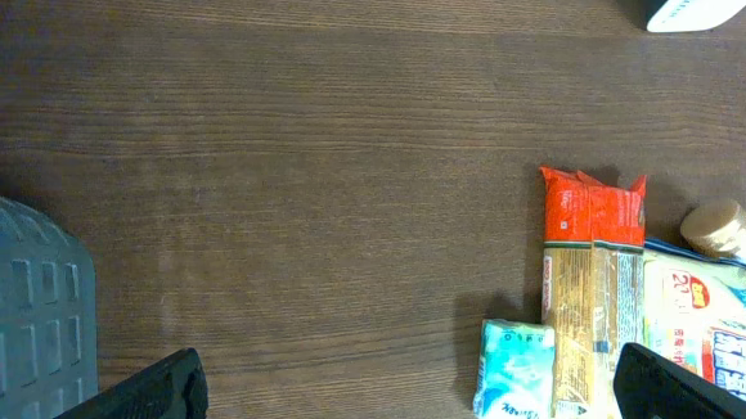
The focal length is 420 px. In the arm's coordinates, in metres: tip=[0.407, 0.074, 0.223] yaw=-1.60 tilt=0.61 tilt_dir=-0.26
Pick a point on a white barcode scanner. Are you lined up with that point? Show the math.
White barcode scanner: at (682, 9)
Spot straight below the gripper: (363, 304)
Gap right in the picture ≈ 0.276 m
Gap up in the picture ≈ 0.260 m
Picture right, in the arm's axes = (cos(yaw), sin(yaw)) = (cos(-1.60), sin(-1.60)) = (-0.029, -1.000)
Picture up, in the arm's axes = (-sin(yaw), cos(yaw)) = (1.000, -0.029)
Move = gap right × picture right + gap up × picture up = 0.276 × (-0.029, -1.000) + 0.260 × (1.000, -0.029) = (0.252, -0.284) m
New position = tip + move = (0.407, 0.074) + (0.252, -0.284) = (0.659, -0.210) m
Distance to move = √(0.252² + (-0.284)²) = 0.380 m
Lined up (within 0.02 m)? 0.380 ≥ 0.02, so no
